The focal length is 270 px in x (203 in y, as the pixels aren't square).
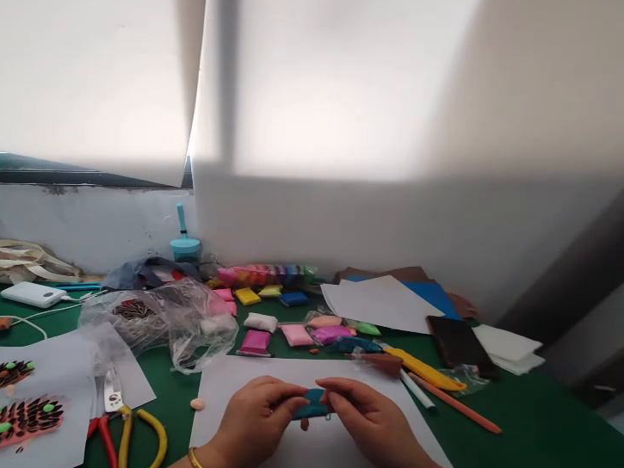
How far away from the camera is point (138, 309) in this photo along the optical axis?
49.3 cm

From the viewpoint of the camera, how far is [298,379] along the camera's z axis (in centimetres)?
42.0

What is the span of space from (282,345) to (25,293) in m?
0.632

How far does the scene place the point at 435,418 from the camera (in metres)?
0.404

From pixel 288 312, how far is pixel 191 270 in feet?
0.842

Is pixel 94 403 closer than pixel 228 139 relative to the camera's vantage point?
Yes

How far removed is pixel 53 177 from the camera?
1.793ft

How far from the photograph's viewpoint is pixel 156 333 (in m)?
0.429

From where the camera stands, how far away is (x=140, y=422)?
11.14 inches

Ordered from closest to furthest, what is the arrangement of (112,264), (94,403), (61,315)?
(94,403) → (61,315) → (112,264)

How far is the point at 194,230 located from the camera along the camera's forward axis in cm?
67.2

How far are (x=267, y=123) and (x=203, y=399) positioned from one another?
660 mm

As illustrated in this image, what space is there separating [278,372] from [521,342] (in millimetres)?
467

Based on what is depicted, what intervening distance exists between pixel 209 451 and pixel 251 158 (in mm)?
636

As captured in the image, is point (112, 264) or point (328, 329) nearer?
point (328, 329)

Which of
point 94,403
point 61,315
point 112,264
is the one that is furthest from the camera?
point 112,264

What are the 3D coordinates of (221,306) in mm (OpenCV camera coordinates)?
(-182, 197, 521)

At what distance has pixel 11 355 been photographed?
0.306 meters

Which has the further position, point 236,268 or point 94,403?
point 236,268

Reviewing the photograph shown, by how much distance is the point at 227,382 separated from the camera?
0.386 metres

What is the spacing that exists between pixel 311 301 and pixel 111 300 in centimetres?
43.9

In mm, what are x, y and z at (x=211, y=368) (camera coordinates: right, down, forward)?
(-161, 297, 399)

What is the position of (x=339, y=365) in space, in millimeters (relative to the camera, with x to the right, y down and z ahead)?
(49, 305, 473)
